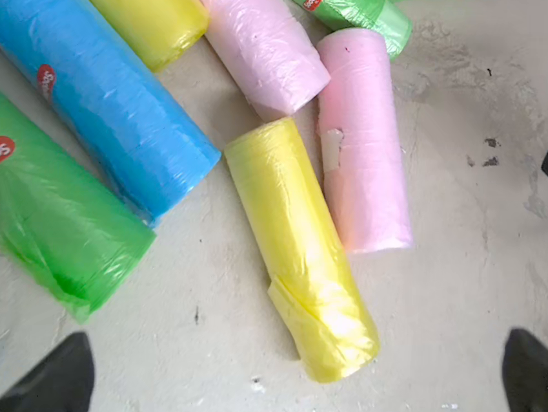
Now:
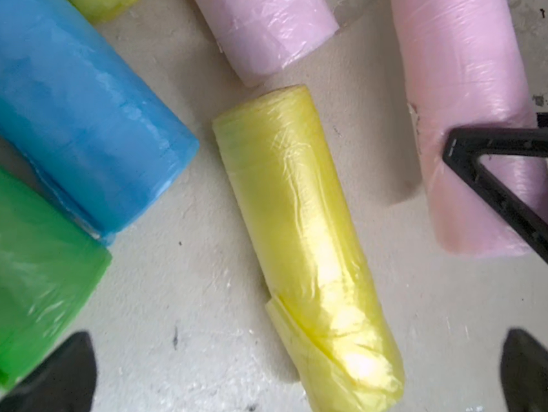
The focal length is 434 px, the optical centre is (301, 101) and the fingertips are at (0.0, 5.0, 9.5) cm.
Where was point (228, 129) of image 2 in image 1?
[236, 150]
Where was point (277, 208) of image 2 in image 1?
[273, 206]
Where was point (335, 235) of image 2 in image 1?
[317, 225]
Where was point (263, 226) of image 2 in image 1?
[264, 221]
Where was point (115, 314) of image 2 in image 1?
[152, 291]
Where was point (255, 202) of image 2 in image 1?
[257, 204]
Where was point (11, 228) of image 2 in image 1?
[93, 204]
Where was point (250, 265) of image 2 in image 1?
[254, 261]
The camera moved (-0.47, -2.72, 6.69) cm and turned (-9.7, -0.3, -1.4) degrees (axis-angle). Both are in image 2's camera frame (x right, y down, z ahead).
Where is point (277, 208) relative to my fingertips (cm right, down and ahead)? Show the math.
Match in image 1: (273, 206)
Lens distortion: small
Corrected for the turn = (273, 206) rotated by (9.7, 0.3, 1.4) degrees = (274, 130)
Parallax in y = 130 - 208 = -78 px
Pixels from centre = 130 - 101 = 29 px
Depth = (focal length * move down - pixels from centre * move ahead) / parallax = (434 * (-2.72) - 29 * 6.69) / (-78) = (-1180.48 - 194.01) / (-78) = -1374.49 / (-78) = 17.6 cm
Right of the camera ~ -1.0 cm
Down from the camera ~ 4.0 cm
From the fingertips = (right, down, depth) - fingertips = (-1.0, 4.0, 17.6) - (0.0, 5.0, 9.5) = (-1.0, -1.0, 8.1) cm
If I closed now, would that point be between the fingertips? no
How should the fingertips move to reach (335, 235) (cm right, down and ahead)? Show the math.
Match in image 1: (317, 225)
Lens distortion: small
Corrected for the turn = (317, 225) rotated by (9.7, 0.3, 1.4) degrees = (317, 149)
Parallax in y = 149 - 235 = -86 px
Pixels from centre = 149 - 101 = 48 px
Depth = (focal length * move down - pixels from centre * move ahead) / parallax = (434 * (-2.72) - 48 * 6.69) / (-86) = (-1180.48 - 321.12) / (-86) = -1501.6 / (-86) = 17.5 cm
Right of the camera ~ 1.4 cm
Down from the camera ~ 5.0 cm
From the fingertips = (right, down, depth) - fingertips = (1.4, 5.0, 17.5) - (0.0, 5.0, 9.5) = (1.4, 0.0, 8.0) cm
If I closed now, would that point be between the fingertips? no
